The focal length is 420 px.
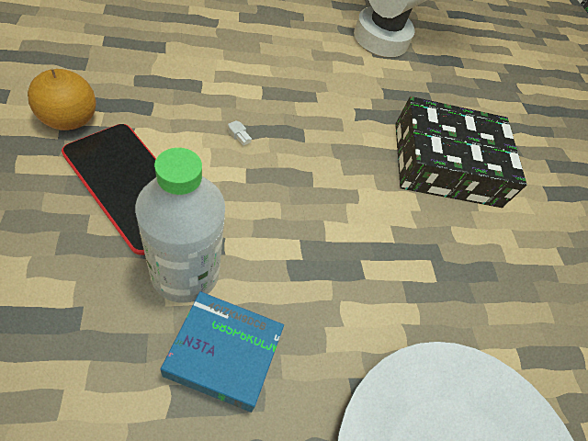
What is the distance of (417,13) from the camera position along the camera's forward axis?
29.77 inches

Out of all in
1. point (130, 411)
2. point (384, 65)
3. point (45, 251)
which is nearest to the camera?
point (130, 411)

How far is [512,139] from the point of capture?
532mm

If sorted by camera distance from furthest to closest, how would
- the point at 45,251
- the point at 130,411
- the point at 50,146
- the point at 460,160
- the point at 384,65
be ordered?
the point at 384,65 → the point at 460,160 → the point at 50,146 → the point at 45,251 → the point at 130,411

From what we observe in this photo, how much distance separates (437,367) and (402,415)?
0.056 meters

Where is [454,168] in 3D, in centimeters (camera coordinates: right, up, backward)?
(18.5, 6.0, -48.3)

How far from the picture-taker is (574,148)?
62.9cm

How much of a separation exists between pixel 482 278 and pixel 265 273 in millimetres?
244

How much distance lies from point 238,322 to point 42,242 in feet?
0.671

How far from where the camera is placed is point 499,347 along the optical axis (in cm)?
42.7

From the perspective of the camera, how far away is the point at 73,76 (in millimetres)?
441

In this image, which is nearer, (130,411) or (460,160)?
(130,411)

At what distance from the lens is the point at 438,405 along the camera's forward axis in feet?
1.245

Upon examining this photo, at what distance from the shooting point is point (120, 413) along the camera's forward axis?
333mm

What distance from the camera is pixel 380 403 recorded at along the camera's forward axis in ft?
1.190

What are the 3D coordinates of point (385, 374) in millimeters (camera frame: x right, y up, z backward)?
(81, -136, -372)

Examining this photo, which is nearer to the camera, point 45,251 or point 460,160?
point 45,251

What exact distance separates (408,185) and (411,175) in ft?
0.062

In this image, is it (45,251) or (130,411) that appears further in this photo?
(45,251)

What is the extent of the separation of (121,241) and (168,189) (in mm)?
168

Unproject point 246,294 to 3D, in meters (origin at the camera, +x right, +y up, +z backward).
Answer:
(-0.046, -0.072, -0.407)

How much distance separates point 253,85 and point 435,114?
0.242 m

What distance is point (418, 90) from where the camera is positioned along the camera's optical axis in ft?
2.078
